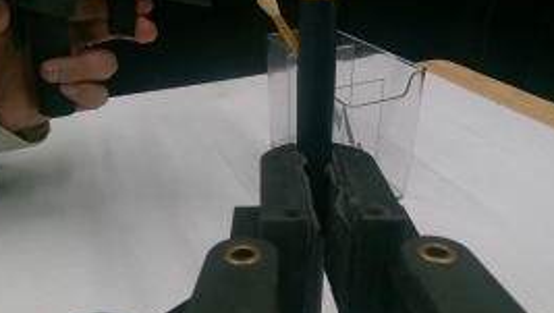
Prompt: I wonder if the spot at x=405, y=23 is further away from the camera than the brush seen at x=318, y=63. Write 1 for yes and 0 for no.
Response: 1

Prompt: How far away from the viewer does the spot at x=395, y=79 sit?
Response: ~32 centimeters

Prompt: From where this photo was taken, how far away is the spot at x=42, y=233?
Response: ~31 centimeters

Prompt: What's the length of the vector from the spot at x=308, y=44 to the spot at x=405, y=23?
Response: ~149 centimeters

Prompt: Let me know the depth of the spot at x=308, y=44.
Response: ~8 centimeters

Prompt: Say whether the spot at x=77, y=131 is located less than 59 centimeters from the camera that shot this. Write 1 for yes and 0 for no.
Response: 1

